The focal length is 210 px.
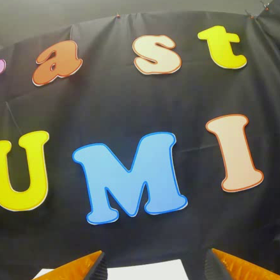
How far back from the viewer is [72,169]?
670mm

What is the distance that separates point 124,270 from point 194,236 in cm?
28.5

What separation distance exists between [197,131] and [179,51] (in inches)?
15.23

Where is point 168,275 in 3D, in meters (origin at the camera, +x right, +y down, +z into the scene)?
(0.059, 0.342, 0.371)

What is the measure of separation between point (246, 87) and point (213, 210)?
0.54 m

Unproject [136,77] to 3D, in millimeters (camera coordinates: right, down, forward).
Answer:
(-14, -262, 736)

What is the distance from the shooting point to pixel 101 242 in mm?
613

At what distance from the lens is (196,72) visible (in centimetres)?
73.6

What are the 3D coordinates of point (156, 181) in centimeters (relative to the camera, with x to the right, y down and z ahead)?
(5.3, 15.1, 64.7)

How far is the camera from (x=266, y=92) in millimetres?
692

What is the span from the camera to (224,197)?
0.63m

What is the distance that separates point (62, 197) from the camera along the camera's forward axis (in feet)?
2.13

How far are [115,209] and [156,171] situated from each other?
19.5cm

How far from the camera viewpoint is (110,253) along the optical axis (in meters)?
0.60

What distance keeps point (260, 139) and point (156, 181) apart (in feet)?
1.35

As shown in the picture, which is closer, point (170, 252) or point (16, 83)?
point (170, 252)

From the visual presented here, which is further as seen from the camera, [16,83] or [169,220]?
[16,83]

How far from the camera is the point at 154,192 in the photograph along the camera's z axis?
64.0 centimetres

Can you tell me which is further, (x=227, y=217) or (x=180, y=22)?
(x=180, y=22)

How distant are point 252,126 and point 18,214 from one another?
93.2 cm

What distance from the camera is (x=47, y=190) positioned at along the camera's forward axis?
0.66 metres
